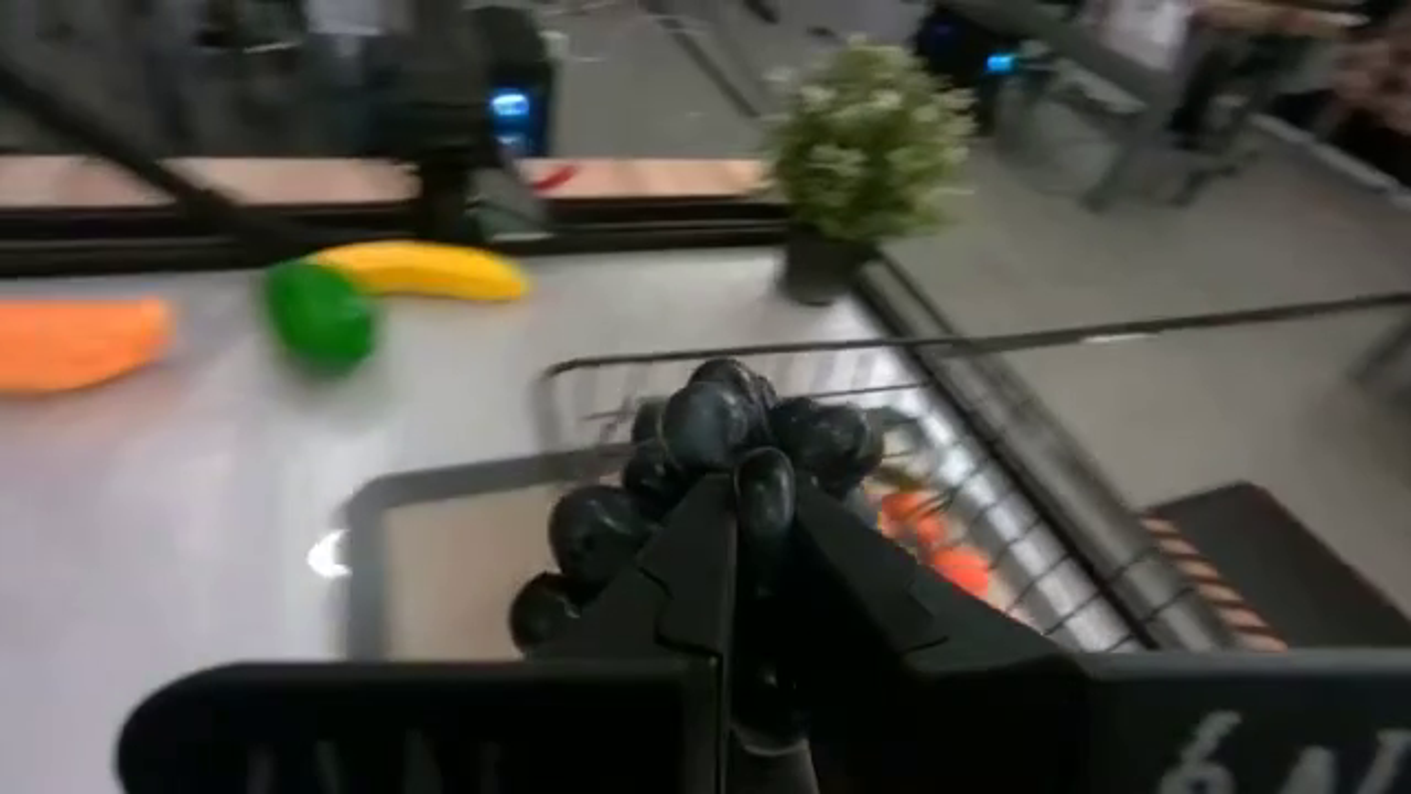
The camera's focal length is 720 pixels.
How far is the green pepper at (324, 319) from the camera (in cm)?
45.1
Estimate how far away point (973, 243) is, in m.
2.644
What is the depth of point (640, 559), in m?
0.078
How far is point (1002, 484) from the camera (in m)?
0.539
